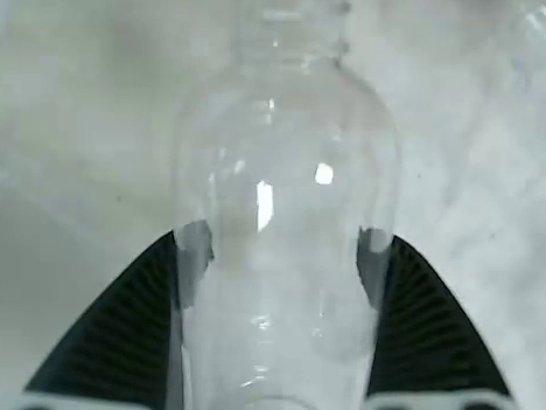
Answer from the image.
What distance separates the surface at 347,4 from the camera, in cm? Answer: Maybe 14.6 centimetres.
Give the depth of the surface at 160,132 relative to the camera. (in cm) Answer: Its depth is about 16.2 centimetres.
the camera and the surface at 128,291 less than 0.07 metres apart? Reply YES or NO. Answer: NO
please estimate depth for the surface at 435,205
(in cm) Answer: Estimated at 16.6 centimetres.
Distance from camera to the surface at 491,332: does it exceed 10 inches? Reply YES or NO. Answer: NO
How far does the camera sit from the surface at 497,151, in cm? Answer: Roughly 15.8 centimetres from the viewpoint.
